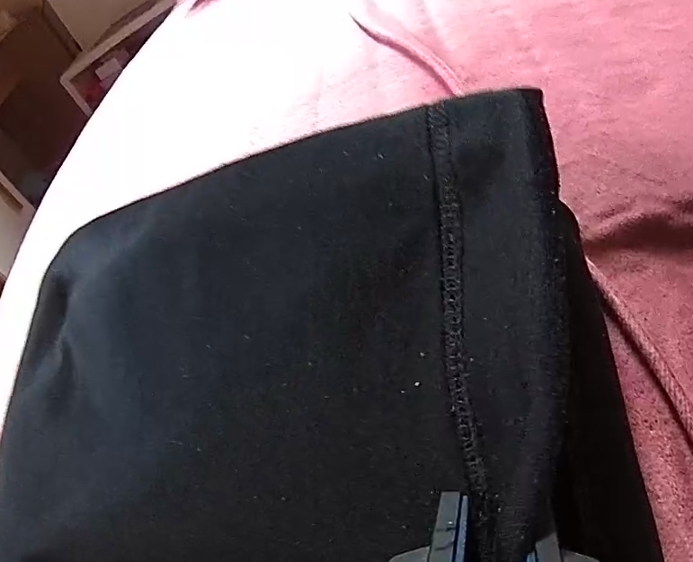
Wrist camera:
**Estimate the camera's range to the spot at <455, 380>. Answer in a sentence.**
That's 117 mm.

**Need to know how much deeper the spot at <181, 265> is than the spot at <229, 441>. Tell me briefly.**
Just about 43 mm.

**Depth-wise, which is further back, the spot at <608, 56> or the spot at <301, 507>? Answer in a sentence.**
The spot at <608, 56>, it's more distant.

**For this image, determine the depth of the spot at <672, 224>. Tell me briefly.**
200 mm from the camera.

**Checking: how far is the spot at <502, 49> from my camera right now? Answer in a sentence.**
It's 334 mm away.

